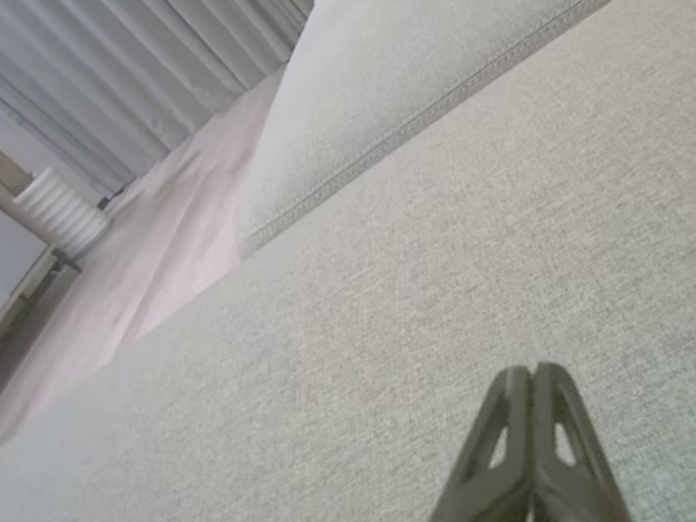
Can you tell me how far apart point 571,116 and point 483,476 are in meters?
0.219

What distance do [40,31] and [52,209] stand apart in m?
1.022

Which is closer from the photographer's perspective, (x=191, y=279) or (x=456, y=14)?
(x=456, y=14)

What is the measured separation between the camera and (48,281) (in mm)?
3386

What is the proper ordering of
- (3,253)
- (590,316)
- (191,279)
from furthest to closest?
(3,253) → (191,279) → (590,316)

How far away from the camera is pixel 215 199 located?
2.488m

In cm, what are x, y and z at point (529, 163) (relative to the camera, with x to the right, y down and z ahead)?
(7.2, -4.1, 25.5)

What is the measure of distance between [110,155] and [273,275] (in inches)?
157.05

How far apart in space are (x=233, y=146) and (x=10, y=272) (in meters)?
0.984

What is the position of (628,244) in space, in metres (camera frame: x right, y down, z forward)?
(0.083, -0.006, 0.180)

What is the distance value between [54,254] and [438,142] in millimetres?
3108

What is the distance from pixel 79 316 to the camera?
8.516ft

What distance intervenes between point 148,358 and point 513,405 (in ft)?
1.158

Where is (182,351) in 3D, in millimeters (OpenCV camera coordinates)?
(-85, 49, 370)

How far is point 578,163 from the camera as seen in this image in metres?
0.230

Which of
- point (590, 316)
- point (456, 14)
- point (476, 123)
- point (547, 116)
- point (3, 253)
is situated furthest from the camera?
point (3, 253)

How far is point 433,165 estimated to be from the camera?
32.5 centimetres

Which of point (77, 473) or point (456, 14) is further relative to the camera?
point (456, 14)

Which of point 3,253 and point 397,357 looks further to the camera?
point 3,253

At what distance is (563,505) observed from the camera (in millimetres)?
67

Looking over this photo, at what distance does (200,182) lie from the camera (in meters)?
2.878

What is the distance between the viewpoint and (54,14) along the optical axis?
12.300 feet

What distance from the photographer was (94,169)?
4158 mm
